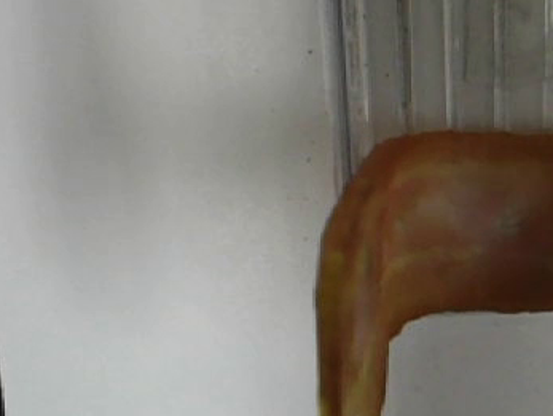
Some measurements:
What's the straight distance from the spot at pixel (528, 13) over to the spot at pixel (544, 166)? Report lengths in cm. 3.4
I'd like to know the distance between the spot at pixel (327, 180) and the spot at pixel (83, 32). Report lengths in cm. 6.4
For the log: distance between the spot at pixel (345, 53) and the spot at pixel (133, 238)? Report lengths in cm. 6.6
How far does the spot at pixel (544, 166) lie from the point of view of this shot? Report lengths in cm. 17.6
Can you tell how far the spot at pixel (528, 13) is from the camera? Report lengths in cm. 17.0
